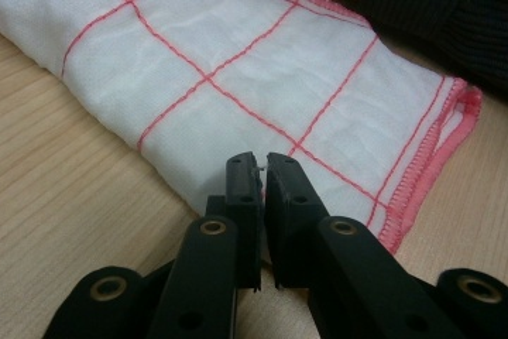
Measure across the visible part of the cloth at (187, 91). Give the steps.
True span ≈ 19.5 cm
Opposite edges: (35, 60), (457, 146)
Apparent span = √((457 − 35)² + (146 − 60)²) = 431 px
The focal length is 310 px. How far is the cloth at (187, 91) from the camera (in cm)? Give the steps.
Distance from the camera = focal length × true span / apparent span = 310 × 19.5 / 431 = 14.0 cm
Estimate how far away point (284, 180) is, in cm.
8.4
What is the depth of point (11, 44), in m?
0.138
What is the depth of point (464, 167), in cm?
14.0
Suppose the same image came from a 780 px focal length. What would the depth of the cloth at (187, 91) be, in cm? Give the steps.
Distance from the camera = focal length × true span / apparent span = 780 × 19.5 / 431 = 35.3 cm
